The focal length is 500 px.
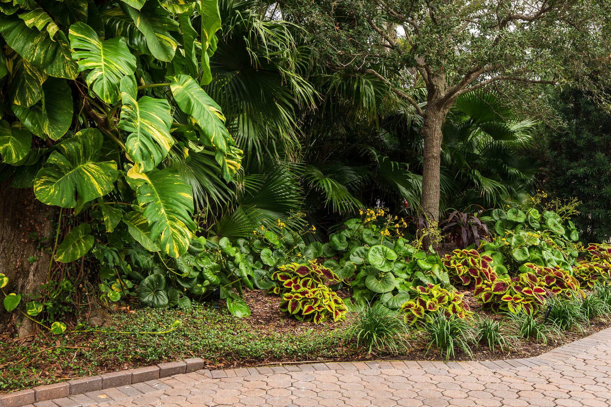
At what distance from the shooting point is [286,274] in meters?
5.58

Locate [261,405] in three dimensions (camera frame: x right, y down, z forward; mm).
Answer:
(-302, 1398, 3457)

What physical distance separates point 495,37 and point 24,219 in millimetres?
5665

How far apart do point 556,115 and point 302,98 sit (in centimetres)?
519

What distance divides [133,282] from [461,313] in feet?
11.2

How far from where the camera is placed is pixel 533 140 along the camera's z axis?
381 inches

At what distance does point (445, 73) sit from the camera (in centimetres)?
696

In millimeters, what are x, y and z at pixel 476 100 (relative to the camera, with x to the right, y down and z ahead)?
(2807, -1697, 8195)

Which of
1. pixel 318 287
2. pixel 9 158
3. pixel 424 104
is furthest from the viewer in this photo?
pixel 424 104

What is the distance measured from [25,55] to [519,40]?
511cm

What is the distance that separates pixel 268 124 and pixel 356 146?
242 centimetres

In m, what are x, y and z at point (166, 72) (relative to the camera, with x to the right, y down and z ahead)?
(-1.14, -1.07, 4.09)

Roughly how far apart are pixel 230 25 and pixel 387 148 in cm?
381

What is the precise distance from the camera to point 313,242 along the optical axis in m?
6.58

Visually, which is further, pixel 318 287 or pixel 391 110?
pixel 391 110

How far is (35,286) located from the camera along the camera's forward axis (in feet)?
13.2

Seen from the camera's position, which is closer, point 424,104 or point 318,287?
point 318,287

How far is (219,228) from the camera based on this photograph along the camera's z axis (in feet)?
19.8

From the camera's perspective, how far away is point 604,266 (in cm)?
720

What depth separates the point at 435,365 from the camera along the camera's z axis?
4312 mm

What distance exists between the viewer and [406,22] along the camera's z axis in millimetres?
6969

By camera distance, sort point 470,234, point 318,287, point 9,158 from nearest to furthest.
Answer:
point 9,158 < point 318,287 < point 470,234

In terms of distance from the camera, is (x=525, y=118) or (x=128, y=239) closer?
(x=128, y=239)
